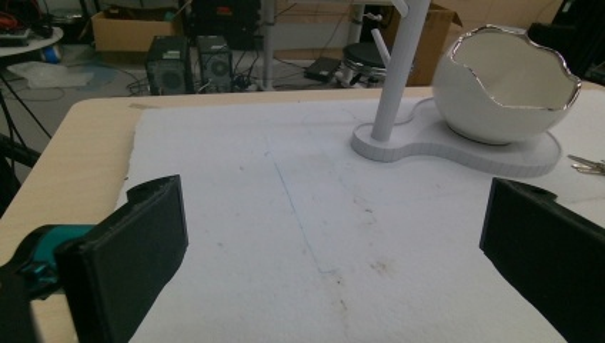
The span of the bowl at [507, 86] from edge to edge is 125mm.
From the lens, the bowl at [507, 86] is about 373mm away.
